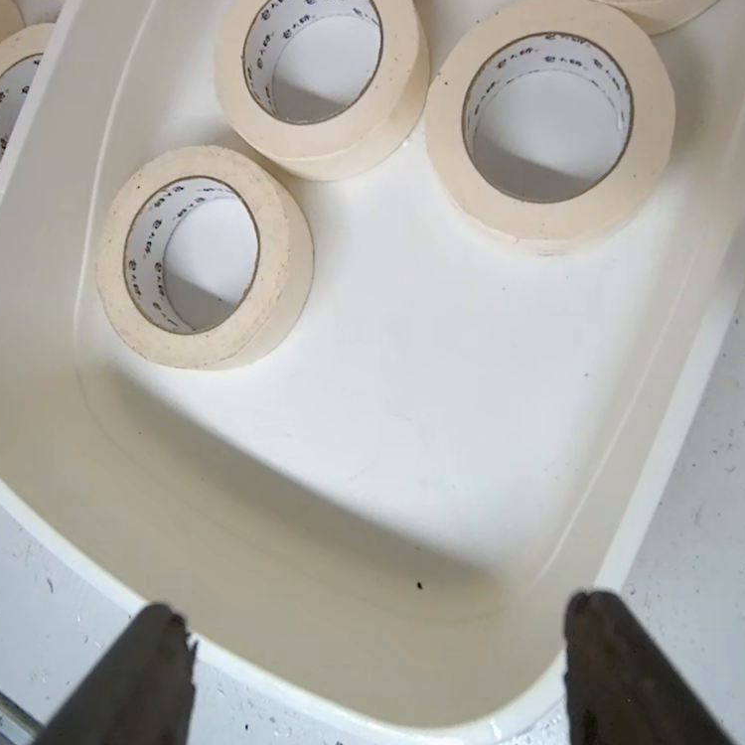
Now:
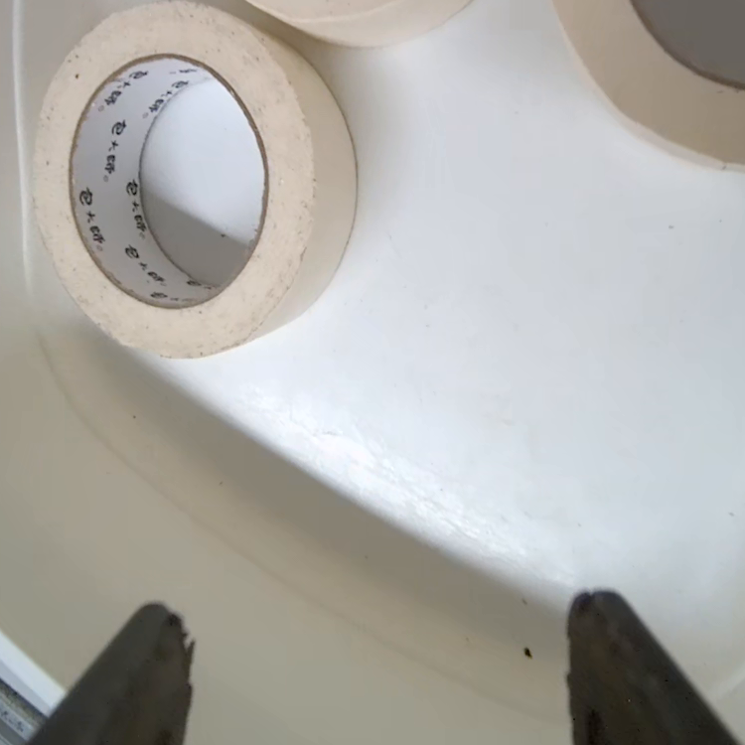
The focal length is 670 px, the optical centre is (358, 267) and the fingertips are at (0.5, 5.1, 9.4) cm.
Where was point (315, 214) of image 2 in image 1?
[288, 273]
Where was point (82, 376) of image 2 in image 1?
[104, 403]
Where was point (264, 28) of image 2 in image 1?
[261, 164]
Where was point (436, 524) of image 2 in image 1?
[359, 496]
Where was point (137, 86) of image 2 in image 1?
[176, 196]
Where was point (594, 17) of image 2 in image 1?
[450, 163]
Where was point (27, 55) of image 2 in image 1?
[103, 174]
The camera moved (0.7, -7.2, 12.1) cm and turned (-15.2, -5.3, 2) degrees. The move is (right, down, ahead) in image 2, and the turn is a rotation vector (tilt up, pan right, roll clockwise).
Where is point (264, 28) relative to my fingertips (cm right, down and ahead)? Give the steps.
Match in image 1: (261, 164)
Lens distortion: small, but non-square pixels can throw off triangulation
Estimated depth ≈ 24.8 cm
Right of the camera ≈ -3.5 cm
Down from the camera ≈ -8.3 cm
Offset = (right, down, depth) - fingertips = (-3.5, -8.3, 24.8) - (0.5, 5.1, 9.4) = (-4.0, -13.4, 15.4) cm
Between the fingers? no
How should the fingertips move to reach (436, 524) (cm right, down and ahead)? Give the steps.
Match in image 1: (359, 496)
Lens distortion: small
With the camera's turn undone = (359, 496) rotated by (15.2, 5.3, -2) degrees = (424, 309)
Disparity in y = 309 - 524 = -215 px
Pixels from centre = 309 - 267 = 42 px
Depth = (focal length · move down - pixels from centre · move ahead) / disparity = (670 · (-7.2) - 42 · 12.1) / (-215) = (-4824 - 508.2) / (-215) = -5332.2 / (-215) = 24.8 cm
Right of the camera ≈ 2.9 cm
Down from the camera ≈ 8.9 cm
Offset = (right, down, depth) - fingertips = (2.9, 8.9, 24.8) - (0.5, 5.1, 9.4) = (2.4, 3.8, 15.4) cm
Between the fingers? no
